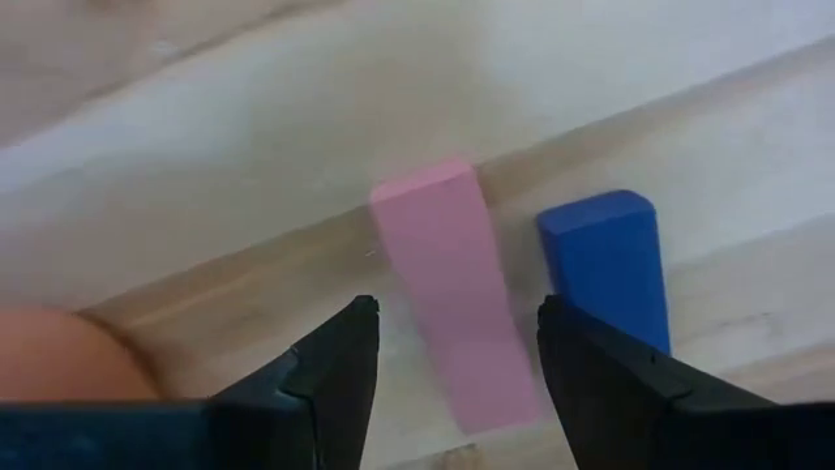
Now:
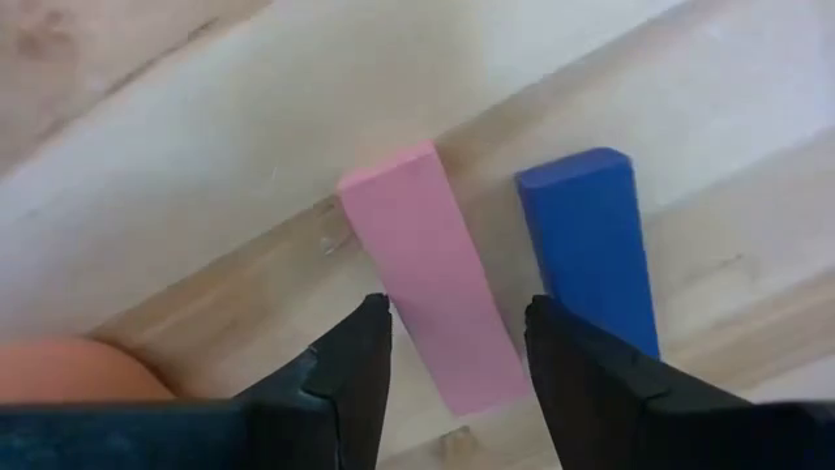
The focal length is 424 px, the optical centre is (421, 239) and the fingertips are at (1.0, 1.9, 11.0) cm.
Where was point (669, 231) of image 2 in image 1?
[693, 283]
